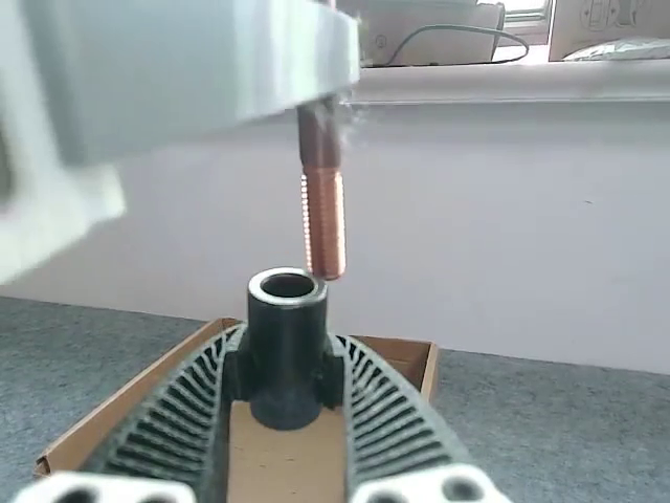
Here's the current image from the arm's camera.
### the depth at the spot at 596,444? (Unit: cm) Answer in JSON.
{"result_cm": 34.5}

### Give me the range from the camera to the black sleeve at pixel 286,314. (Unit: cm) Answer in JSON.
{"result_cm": 10.2}

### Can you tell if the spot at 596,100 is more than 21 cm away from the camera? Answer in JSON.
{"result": true}

